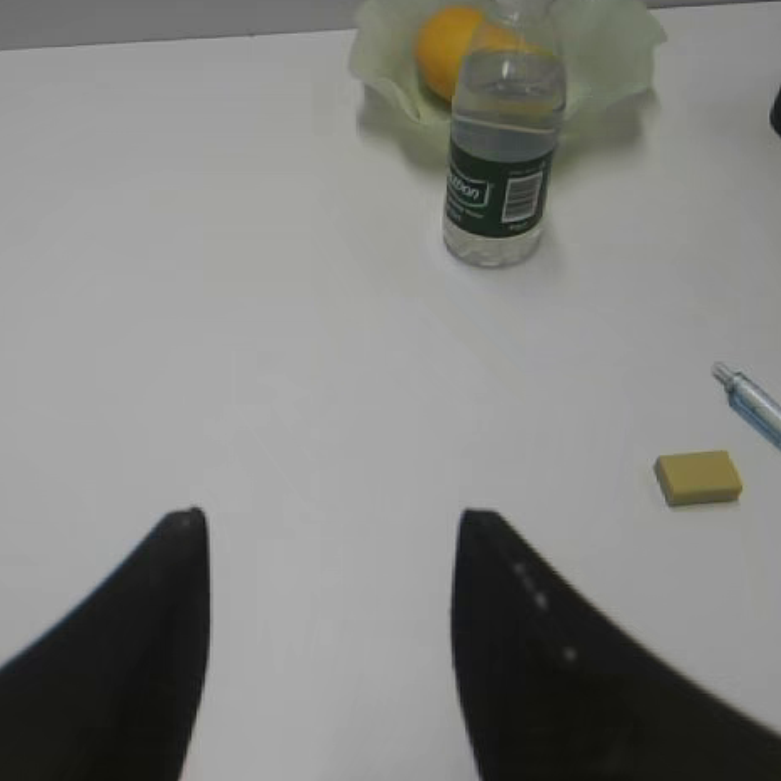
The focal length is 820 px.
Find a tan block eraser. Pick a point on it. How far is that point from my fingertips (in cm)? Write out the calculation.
Where the fingertips would meet: pixel (329, 593), depth ~ 12.0 cm
Tan block eraser: pixel (699, 474), depth ~ 38.2 cm
Ahead = object depth - fingertip depth = 38.2 - 12.0 = 26.2 cm
Right of the fingertips ~ 17.6 cm
Down from the fingertips ~ 2.2 cm
Straight-line distance = sqrt(ahead**2 + right**2 + down**2) = sqrt(26.2**2 + 17.6**2 + 2.2**2) = 31.6 cm
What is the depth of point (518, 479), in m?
0.397
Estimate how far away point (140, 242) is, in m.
0.525
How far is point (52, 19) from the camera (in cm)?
67.6
